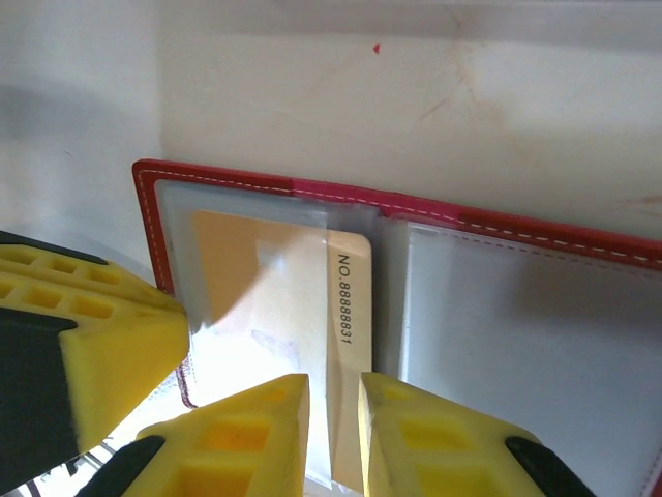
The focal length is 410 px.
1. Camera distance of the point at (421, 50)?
Somewhere near 0.077 m.
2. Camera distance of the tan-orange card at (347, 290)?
Somewhere near 0.094 m.
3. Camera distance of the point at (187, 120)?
Somewhere near 0.114 m.
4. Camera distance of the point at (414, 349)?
Somewhere near 0.096 m.
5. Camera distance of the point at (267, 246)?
Somewhere near 0.102 m.
